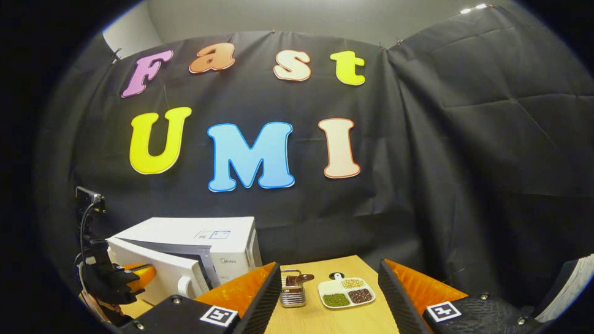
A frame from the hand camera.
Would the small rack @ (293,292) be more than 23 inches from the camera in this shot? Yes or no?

no

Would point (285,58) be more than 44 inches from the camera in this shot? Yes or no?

no

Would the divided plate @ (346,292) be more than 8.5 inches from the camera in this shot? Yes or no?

yes

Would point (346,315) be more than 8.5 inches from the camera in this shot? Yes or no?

yes

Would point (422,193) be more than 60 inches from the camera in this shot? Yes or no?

no

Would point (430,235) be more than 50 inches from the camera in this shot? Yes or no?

no

